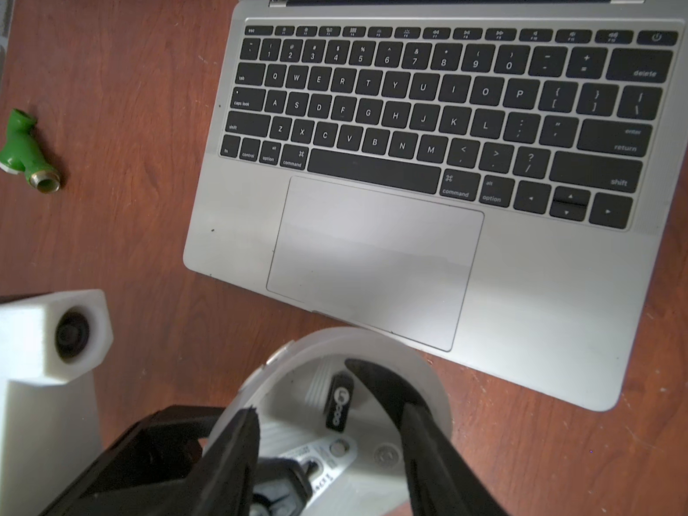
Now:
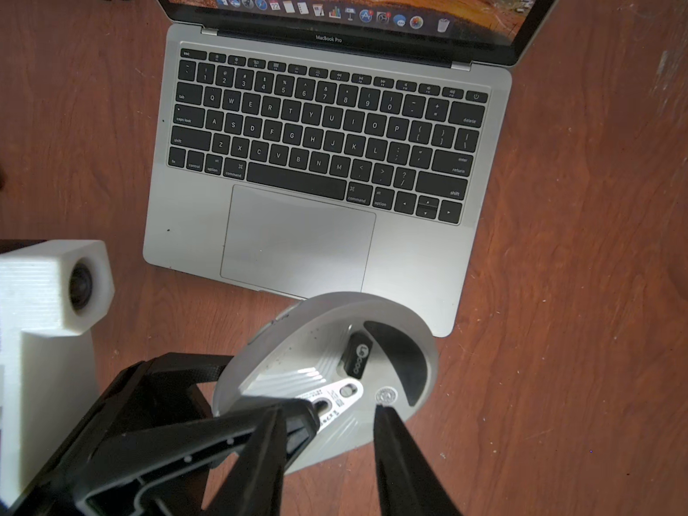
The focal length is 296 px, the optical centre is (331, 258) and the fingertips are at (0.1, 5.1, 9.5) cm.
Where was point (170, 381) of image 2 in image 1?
[170, 435]
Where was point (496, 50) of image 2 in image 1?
out of view
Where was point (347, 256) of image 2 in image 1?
[437, 271]
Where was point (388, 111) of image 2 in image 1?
[506, 72]
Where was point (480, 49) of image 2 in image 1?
out of view
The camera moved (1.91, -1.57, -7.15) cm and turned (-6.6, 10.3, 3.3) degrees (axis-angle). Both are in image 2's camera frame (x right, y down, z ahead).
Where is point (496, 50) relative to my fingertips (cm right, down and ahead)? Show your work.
Same point in image 1: out of view, so can't triangulate
Depth ≈ 22.4 cm
Right of the camera ≈ 12.5 cm
Down from the camera ≈ -14.7 cm
Offset = (right, down, depth) - fingertips = (12.5, -14.7, 22.4) - (0.1, 5.1, 9.5) = (12.4, -19.8, 12.9) cm
Is that point where the fingertips would close? no
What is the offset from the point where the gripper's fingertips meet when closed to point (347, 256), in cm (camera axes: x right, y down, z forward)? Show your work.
Same point in image 1: (437, 271)
Lens distortion: small
With the camera's turn undone = (437, 271) rotated by (6.6, -10.3, -3.3) degrees = (380, 233)
Disparity in x = 380 - 347 = 33 px
Pixels from centre = 380 - 331 = 49 px
Depth = (focal length · move right - pixels from centre · move ahead) / disparity = (296 · 1.91 - 49 · (-7.15)) / 33 = (565.36 - (-350.35)) / 33 = 915.71 / 33 = 27.7 cm
Right of the camera = (x - centre x) · depth / focal length = (347 - 331) · 27.7 / 296 = 1.5 cm
Down from the camera = (y - centre y) · depth / focal length = (256 - 258) · 27.7 / 296 = -0.2 cm
Offset = (right, down, depth) - fingertips = (1.5, -0.2, 27.7) - (0.1, 5.1, 9.5) = (1.4, -5.3, 18.2) cm
Is that point where the fingertips would close? no
